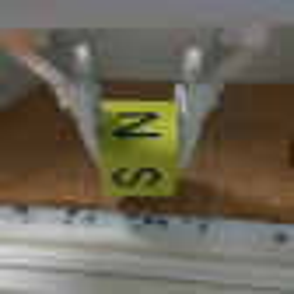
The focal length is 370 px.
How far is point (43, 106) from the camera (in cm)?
35.5
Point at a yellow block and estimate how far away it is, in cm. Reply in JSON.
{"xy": [138, 148], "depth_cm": 16.8}
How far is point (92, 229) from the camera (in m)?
0.19
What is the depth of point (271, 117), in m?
0.33
